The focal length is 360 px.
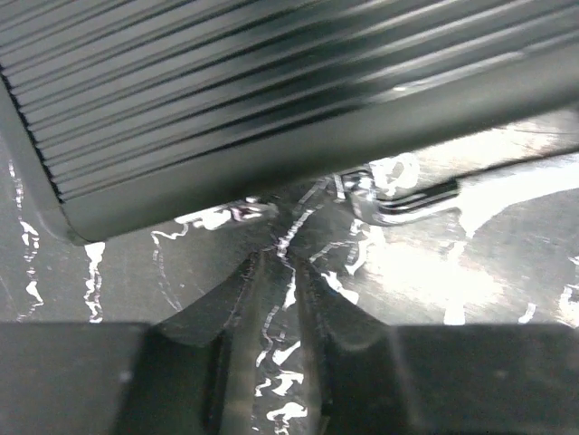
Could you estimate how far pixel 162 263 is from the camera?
6.95 inches

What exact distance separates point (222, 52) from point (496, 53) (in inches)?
2.48

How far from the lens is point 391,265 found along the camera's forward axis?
16.2 centimetres

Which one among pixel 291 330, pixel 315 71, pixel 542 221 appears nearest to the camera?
pixel 315 71

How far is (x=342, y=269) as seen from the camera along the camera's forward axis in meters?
0.17

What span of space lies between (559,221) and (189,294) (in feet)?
0.56

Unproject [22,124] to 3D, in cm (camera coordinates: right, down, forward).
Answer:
(-7.1, -2.6, 9.5)

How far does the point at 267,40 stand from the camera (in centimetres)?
8.3

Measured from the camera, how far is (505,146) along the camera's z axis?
14.2cm

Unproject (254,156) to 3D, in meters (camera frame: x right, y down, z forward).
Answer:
(-0.007, -0.016, 0.091)

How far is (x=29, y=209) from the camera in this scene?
178 millimetres

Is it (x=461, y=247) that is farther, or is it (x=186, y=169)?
(x=461, y=247)

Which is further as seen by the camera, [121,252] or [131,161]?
[121,252]

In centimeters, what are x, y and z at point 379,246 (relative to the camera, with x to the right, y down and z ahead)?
(4.4, 1.2, 16.0)

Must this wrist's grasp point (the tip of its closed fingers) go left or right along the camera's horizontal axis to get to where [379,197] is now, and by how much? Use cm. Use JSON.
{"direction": "right", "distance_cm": 4.4}

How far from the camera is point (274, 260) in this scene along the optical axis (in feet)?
0.55

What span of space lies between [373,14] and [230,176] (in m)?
0.05

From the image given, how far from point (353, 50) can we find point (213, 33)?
0.110 ft

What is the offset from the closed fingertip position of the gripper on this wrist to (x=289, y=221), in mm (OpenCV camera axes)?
(5, -18, 13)

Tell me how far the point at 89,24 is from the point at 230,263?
11.2 cm

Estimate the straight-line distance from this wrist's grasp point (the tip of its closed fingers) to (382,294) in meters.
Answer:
0.05

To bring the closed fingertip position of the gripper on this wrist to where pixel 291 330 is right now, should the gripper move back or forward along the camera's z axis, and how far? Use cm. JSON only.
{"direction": "forward", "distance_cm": 2.8}

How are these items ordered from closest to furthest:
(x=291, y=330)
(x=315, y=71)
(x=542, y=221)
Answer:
(x=315, y=71), (x=542, y=221), (x=291, y=330)

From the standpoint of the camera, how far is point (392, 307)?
0.550 ft

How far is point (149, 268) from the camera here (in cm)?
17.8

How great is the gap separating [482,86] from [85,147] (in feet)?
0.33

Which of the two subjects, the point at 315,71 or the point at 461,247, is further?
the point at 461,247
